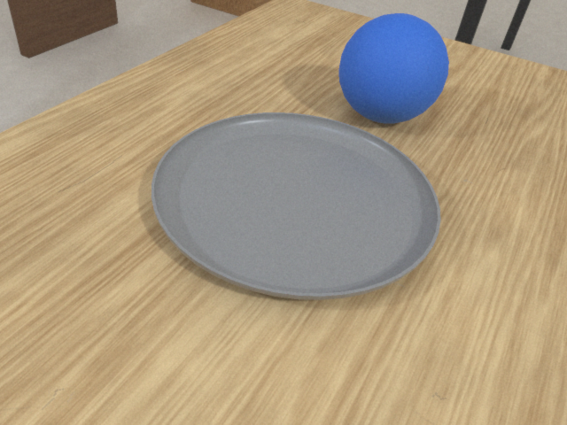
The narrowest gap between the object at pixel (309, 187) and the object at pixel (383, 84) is 1.5 centimetres.
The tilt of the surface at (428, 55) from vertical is 40 deg.
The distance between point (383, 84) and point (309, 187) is 7.8 centimetres.
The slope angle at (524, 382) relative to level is 0 deg.
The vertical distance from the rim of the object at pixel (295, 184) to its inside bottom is 0.9 centimetres.
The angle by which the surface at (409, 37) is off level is 34 deg.
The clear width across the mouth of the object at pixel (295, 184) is 14.3 centimetres.
